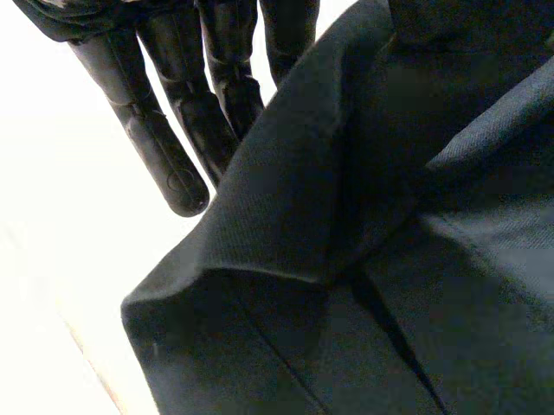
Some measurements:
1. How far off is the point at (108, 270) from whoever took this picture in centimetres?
58.8
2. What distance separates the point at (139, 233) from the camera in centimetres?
58.4
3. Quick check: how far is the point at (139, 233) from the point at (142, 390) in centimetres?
29.7
